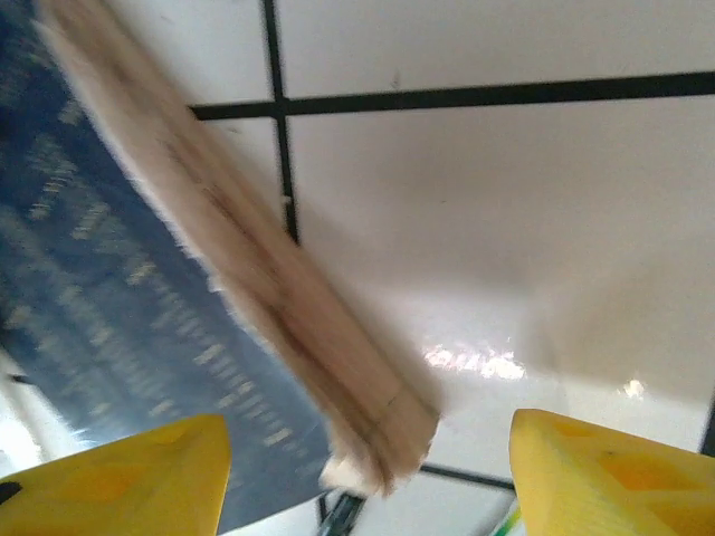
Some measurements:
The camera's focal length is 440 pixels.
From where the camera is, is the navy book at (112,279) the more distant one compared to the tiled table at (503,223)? Yep
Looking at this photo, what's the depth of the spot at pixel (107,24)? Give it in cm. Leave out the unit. 10.9
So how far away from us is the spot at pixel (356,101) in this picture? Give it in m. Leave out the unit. 0.098
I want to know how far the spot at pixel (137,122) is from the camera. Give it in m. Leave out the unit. 0.108
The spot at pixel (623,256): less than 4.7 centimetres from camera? Nope
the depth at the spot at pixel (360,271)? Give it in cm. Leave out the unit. 11.3
